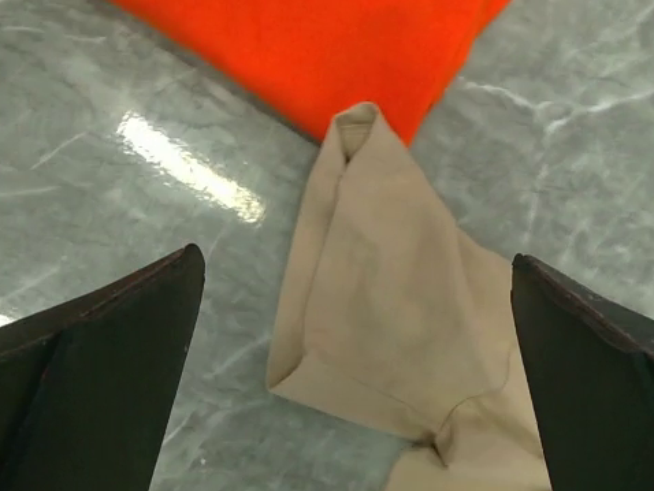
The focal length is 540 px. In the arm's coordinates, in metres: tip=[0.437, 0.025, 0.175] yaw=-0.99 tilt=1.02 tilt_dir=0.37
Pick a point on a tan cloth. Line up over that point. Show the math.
Tan cloth: at (396, 337)
Spot straight below the gripper: (275, 259)
Gap right in the picture: about 0.072 m
Gap up in the picture: about -0.045 m
Picture right, in the arm's axes = (cos(yaw), sin(yaw)) = (cos(-0.99), sin(-0.99)) = (0.549, -0.836)
Picture up, in the arm's axes = (-sin(yaw), cos(yaw)) = (0.836, 0.549)
Move = gap right * picture right + gap up * picture up = 0.072 * (0.549, -0.836) + (-0.045) * (0.836, 0.549) = (0.002, -0.085) m
Target = tip + move = (0.437, 0.025) + (0.002, -0.085) = (0.439, -0.060) m
Distance to move = sqrt(0.002^2 + (-0.085)^2) = 0.085 m
Lined up before moving (within 0.02 m)? 0.085 >= 0.02, so no
